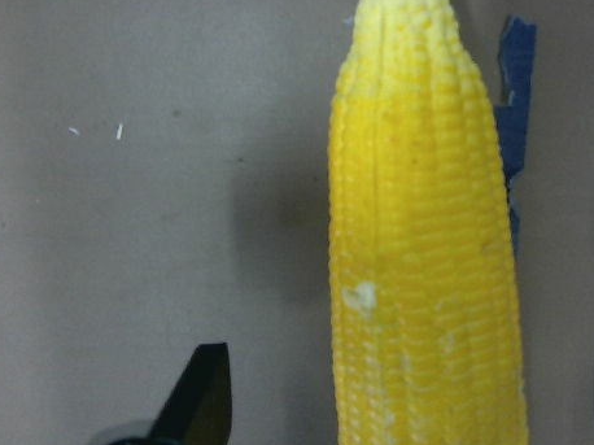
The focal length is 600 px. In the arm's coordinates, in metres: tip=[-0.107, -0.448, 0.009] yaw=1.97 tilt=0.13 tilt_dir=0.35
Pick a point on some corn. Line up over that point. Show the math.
Corn: pixel (423, 283)
Where the gripper would land: (408, 355)
Gap right in the image ≈ 0.001 m
Gap up in the image ≈ 0.034 m
Image right, in the arm's axes = (cos(yaw), sin(yaw)) = (cos(1.97), sin(1.97)) = (-0.389, 0.921)
Image up, in the arm's axes = (-sin(yaw), cos(yaw)) = (-0.921, -0.389)
Move = gap right × image right + gap up × image up = 0.001 × (-0.389, 0.921) + 0.034 × (-0.921, -0.389) = (-0.032, -0.012) m
Target = tip + move = (-0.107, -0.448) + (-0.032, -0.012) = (-0.139, -0.460) m
Length of the move = √((-0.032)² + (-0.012)²) = 0.034 m
Lined up to begin with (within 0.02 m)? 0.034 ≥ 0.02, so no
